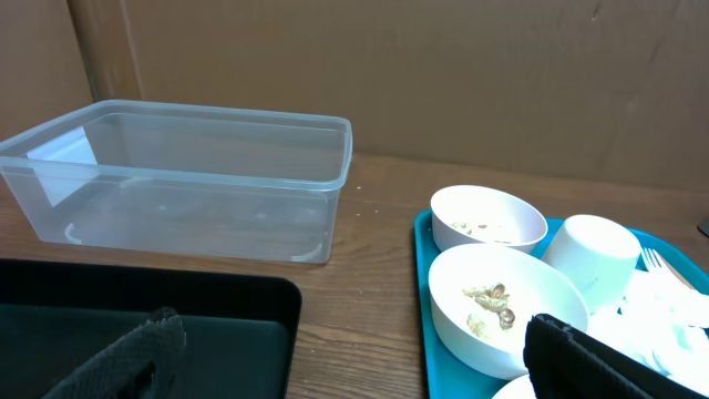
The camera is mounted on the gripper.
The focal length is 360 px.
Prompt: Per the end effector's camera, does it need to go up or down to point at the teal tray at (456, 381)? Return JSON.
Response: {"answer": "down"}

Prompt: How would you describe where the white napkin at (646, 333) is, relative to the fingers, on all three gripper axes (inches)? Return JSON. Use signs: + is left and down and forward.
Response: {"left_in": -9.4, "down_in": 6.0, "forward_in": 5.6}

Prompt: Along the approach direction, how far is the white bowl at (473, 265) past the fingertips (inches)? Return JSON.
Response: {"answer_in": 7.5}

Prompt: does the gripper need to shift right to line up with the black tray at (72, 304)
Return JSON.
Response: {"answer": false}

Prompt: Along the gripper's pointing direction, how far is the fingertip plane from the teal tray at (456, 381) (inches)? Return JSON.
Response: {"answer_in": 4.2}

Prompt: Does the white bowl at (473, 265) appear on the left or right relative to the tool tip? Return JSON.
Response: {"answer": "right"}

